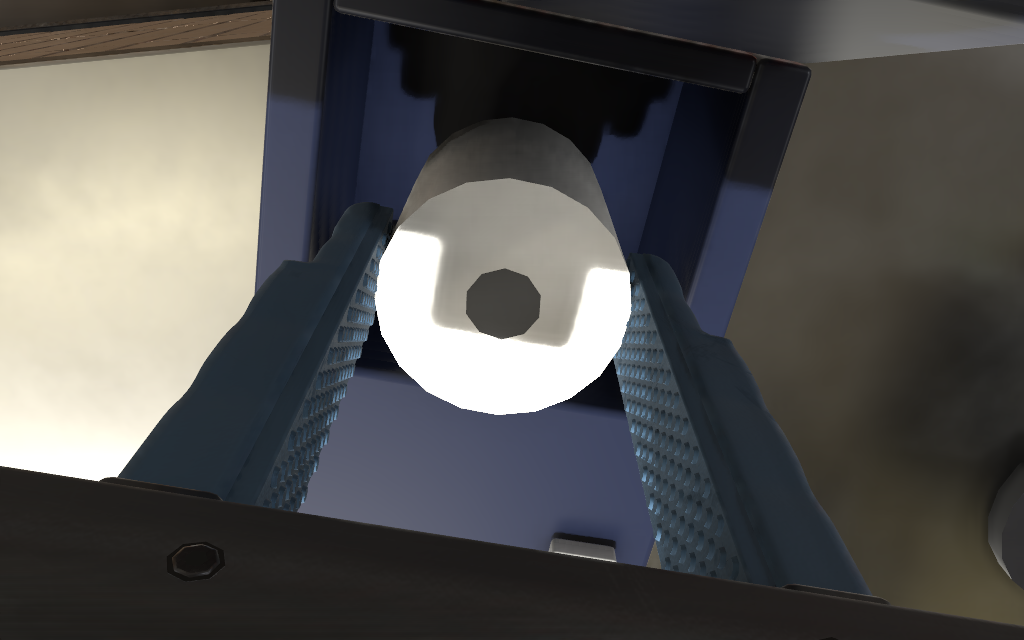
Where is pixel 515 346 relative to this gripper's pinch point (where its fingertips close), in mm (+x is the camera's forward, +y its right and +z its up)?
(-15, 3, -19)

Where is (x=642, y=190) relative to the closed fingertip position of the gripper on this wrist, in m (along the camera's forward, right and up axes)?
(0.097, 0.051, 0.037)

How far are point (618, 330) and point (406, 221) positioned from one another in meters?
0.056

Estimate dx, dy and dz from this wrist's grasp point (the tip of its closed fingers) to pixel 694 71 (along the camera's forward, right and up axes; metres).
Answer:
(0.001, 0.049, 0.052)

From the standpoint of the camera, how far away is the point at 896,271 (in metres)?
0.334

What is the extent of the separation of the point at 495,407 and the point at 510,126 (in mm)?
81

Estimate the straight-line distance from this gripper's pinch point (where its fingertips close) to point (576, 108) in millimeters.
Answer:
109

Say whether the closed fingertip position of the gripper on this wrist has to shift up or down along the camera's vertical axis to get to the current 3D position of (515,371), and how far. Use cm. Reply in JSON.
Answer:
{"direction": "down", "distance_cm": 2.5}

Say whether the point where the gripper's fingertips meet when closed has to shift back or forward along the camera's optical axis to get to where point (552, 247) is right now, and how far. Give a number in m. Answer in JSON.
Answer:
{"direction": "back", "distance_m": 0.026}

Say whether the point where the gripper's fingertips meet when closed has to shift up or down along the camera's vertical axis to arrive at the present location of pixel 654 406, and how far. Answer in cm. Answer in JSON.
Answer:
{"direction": "down", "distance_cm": 2.9}

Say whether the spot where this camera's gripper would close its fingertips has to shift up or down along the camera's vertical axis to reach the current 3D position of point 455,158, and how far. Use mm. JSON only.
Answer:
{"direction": "up", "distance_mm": 29}

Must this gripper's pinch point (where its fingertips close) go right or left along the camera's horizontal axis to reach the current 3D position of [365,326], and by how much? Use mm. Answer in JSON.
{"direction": "left", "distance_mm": 31}

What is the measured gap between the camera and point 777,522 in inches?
4.29

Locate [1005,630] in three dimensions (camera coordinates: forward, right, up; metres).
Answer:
(0.082, 0.050, -0.032)

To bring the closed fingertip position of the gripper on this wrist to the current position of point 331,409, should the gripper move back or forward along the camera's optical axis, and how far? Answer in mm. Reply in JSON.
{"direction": "back", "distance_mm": 60}

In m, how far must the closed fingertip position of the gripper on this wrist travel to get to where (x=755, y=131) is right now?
0.078

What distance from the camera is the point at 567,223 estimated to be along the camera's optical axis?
0.590 feet

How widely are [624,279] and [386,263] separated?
0.055 meters

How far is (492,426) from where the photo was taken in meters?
0.254

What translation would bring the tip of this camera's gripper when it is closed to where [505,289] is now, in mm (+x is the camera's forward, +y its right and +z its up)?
(-21, 0, -5)
